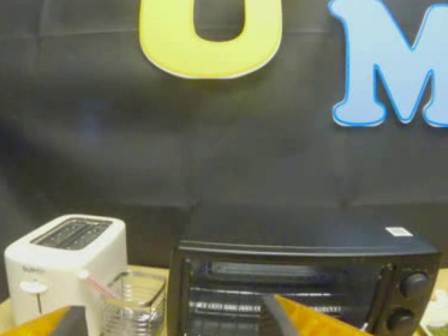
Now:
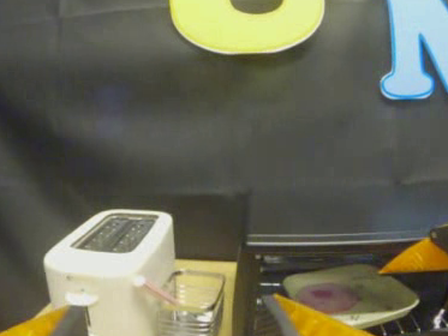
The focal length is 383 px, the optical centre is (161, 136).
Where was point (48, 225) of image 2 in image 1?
[17, 225]
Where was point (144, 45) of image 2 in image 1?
[114, 65]
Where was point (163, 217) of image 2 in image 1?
[117, 223]
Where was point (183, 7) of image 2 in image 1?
[150, 33]
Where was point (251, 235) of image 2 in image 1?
[184, 241]
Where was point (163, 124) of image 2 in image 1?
[126, 138]
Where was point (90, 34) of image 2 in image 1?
[66, 52]
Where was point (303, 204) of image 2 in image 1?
[241, 217]
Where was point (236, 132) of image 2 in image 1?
[191, 149]
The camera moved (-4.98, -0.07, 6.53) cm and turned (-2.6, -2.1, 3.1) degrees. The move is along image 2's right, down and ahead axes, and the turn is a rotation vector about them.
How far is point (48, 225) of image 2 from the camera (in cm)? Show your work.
Match in image 1: (17, 225)
Lens distortion: too large to triangulate
Estimated depth: about 81.5 cm
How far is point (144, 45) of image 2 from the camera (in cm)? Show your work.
Match in image 1: (114, 65)
Lens distortion: too large to triangulate
Estimated depth: about 73.0 cm
